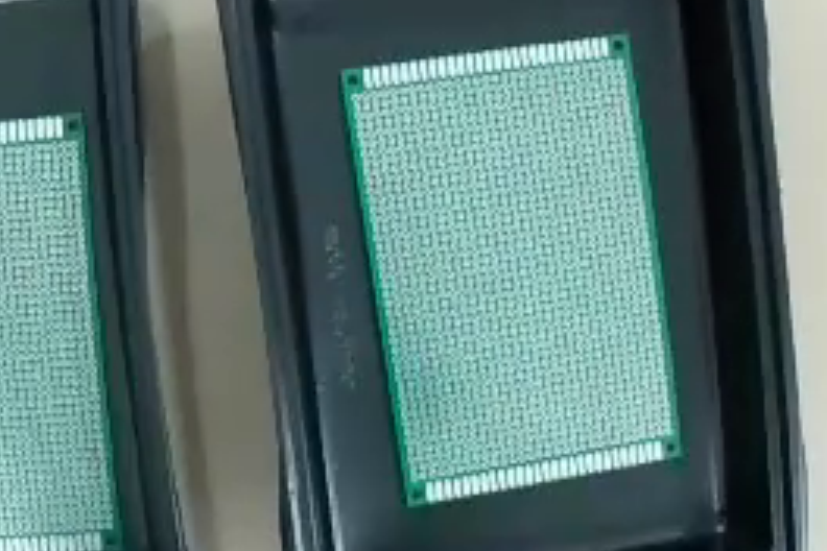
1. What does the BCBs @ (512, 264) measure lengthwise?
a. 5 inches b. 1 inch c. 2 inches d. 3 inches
a
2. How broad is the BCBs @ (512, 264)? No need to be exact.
3 inches
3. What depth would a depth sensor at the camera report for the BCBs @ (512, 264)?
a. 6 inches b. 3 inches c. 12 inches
c
